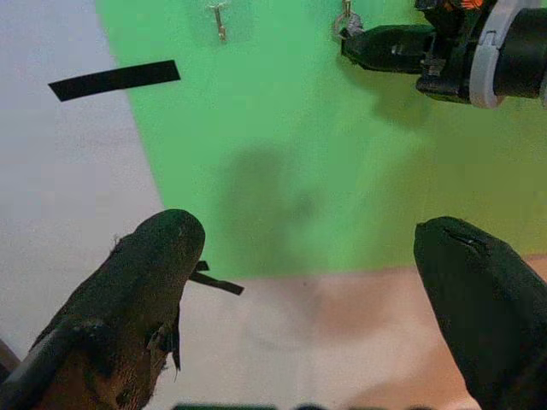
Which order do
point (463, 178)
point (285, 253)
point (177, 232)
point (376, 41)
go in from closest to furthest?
point (177, 232)
point (376, 41)
point (463, 178)
point (285, 253)

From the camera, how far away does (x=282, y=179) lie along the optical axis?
1.155 ft

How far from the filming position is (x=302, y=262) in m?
0.416

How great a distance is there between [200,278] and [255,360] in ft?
0.615

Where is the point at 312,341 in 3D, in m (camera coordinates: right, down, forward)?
(0.052, 0.197, 0.505)

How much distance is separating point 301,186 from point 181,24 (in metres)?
0.179

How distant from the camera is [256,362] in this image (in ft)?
1.746

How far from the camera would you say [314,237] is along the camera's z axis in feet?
1.295

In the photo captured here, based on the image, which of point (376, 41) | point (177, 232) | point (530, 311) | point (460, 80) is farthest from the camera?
point (376, 41)

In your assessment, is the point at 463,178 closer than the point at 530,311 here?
No

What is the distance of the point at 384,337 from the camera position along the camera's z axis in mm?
501

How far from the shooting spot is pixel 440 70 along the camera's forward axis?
206 mm

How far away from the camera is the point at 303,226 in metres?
0.386

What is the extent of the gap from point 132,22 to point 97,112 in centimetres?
8.7

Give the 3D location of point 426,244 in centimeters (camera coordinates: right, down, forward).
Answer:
(4.0, 1.1, 9.4)

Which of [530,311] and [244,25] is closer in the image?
[530,311]

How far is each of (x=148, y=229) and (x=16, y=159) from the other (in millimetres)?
337

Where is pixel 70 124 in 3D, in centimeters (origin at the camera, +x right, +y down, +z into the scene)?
(-18.8, -7.4, 31.7)

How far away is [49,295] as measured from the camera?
44.7 cm

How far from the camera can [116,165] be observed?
1.120 ft

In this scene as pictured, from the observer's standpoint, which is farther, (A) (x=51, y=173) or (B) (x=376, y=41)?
(A) (x=51, y=173)

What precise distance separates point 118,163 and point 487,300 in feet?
1.119
